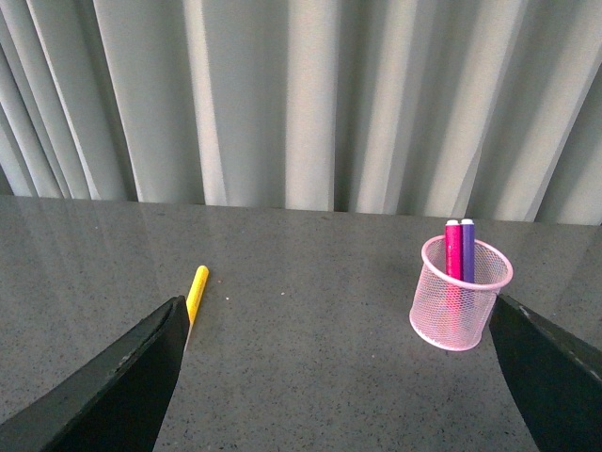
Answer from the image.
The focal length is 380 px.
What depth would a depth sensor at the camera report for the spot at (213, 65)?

Looks like 53.1 cm.

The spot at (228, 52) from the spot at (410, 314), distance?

Straight line: 43.2 cm.

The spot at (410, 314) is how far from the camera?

It's about 44.6 cm away.

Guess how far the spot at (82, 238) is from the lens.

Depth: 57.6 cm.

